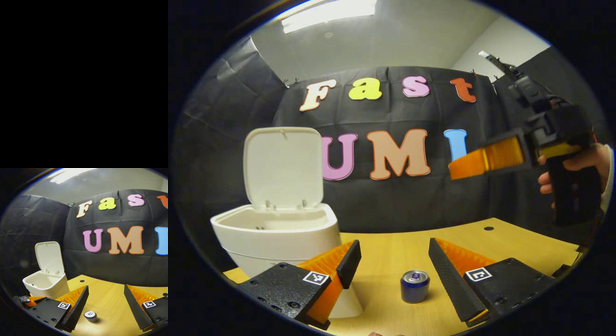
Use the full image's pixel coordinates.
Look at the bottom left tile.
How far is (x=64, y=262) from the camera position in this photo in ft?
4.118

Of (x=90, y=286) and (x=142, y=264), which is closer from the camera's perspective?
(x=142, y=264)

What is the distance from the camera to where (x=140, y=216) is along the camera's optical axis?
0.520 meters

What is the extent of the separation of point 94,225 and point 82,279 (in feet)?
2.411

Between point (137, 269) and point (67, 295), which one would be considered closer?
point (67, 295)

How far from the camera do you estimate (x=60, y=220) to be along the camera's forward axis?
1260 mm

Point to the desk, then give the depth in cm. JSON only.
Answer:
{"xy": [111, 298], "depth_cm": 41.6}

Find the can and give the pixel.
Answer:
(90, 316)

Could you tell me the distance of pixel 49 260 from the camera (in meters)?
0.404

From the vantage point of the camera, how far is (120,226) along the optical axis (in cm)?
66.0

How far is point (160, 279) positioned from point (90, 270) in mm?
775

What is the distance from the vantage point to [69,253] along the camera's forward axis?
117.7 centimetres

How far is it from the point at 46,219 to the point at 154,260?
1566 mm

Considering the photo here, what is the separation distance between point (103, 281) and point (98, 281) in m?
0.051

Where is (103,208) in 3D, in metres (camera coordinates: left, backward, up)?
(-0.200, -0.818, 0.631)

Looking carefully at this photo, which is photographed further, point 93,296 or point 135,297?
point 93,296

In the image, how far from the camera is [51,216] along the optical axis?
106.6 cm

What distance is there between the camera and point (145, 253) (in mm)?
493

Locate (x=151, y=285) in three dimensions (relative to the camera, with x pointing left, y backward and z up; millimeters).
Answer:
(-588, -425, -340)
